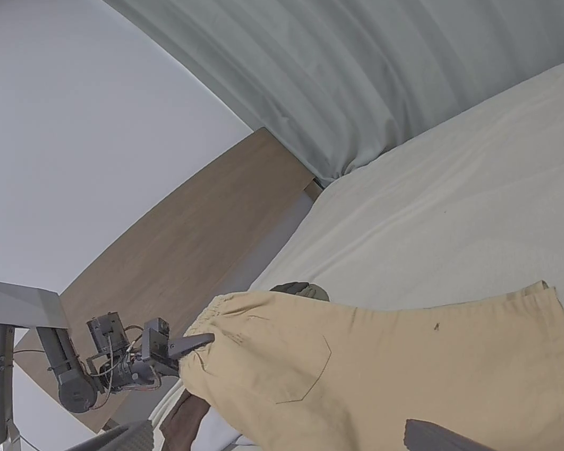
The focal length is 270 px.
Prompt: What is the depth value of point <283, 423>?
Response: around 23.3 cm

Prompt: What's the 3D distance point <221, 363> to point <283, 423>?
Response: around 11.5 cm

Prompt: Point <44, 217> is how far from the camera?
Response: around 84.9 cm

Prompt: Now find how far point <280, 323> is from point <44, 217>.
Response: around 102.8 cm

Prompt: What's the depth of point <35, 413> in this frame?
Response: around 56.5 cm

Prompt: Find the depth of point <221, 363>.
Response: around 31.1 cm

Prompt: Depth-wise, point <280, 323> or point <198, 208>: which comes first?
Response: point <280, 323>

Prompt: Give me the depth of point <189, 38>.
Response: around 131.4 cm

